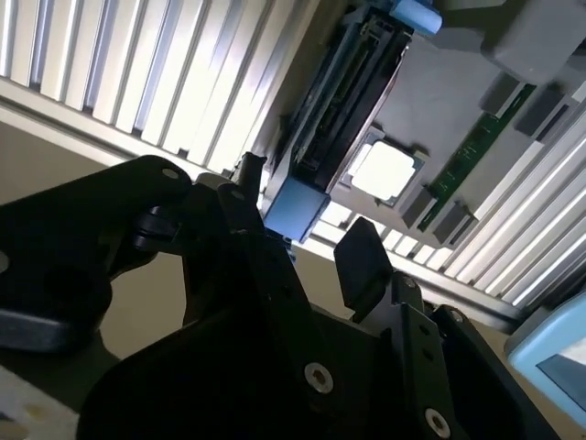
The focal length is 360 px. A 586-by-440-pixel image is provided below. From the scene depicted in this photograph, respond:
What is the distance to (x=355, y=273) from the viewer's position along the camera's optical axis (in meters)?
0.132

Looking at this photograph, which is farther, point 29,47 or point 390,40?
point 29,47

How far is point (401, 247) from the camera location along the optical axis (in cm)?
36.1

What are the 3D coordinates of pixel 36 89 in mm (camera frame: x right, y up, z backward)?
(-203, 102, -285)

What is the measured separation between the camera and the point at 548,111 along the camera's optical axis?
0.855 ft

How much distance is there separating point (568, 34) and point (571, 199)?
0.251 meters

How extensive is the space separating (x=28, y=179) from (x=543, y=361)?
0.542m

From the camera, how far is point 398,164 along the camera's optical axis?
295 mm

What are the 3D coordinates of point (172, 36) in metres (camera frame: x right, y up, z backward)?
(-0.087, 0.133, -0.263)

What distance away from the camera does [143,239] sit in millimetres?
95

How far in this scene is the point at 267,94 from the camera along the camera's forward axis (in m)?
0.281

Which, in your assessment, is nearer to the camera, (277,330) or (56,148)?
(277,330)

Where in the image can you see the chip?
(385, 170)

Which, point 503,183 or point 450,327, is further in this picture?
point 503,183

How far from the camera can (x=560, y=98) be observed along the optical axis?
255mm

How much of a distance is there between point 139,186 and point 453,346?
9.7 centimetres

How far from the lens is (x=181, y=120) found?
0.969ft

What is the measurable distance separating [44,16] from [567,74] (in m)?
0.375
